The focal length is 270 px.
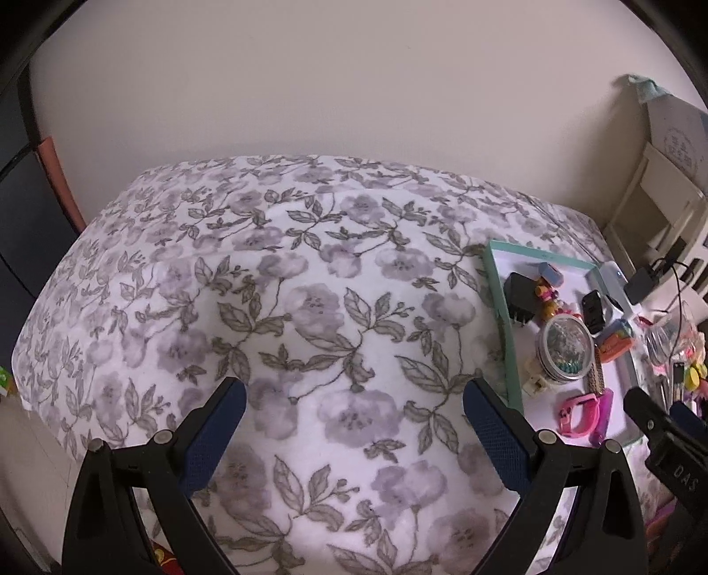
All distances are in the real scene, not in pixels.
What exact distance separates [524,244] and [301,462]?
0.44 m

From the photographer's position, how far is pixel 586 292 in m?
0.32

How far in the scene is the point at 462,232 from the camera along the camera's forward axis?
1.260 feet

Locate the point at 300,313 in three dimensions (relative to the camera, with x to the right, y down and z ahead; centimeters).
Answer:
(-5.9, 1.0, 30.1)

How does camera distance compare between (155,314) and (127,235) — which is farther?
(127,235)

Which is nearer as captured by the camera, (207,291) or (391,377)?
(391,377)

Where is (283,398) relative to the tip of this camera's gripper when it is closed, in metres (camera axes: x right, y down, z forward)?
(-0.066, 0.056, 0.114)

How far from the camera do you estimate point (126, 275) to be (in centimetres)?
32.9

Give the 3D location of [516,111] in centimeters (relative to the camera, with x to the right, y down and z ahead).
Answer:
(32.6, -38.5, 36.7)

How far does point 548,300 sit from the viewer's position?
276 mm

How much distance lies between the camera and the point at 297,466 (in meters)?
0.21

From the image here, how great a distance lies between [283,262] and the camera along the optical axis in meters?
0.34

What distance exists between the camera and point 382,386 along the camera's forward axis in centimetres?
25.4

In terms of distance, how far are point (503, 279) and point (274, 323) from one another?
30.0 centimetres

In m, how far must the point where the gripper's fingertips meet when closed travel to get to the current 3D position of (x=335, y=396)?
0.13

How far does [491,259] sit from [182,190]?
1.994ft

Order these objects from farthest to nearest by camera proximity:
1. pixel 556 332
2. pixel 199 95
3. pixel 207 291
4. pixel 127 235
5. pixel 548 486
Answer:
pixel 199 95, pixel 127 235, pixel 207 291, pixel 556 332, pixel 548 486

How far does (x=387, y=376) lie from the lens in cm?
26.1

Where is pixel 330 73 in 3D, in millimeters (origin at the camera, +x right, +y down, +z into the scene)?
(-44, -457, 393)

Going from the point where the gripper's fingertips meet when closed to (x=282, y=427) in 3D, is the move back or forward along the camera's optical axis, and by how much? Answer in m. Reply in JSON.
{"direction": "forward", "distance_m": 0.098}

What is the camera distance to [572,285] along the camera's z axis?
1.080ft

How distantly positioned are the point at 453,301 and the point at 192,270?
348 millimetres

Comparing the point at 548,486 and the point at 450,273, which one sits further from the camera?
the point at 450,273

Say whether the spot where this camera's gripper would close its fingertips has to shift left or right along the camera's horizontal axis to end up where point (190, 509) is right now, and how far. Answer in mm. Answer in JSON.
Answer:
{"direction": "left", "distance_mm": 36}

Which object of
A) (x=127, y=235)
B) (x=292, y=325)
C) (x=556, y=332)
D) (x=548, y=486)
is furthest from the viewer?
(x=127, y=235)

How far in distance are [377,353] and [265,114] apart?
56.1cm

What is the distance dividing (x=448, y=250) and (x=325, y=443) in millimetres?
292
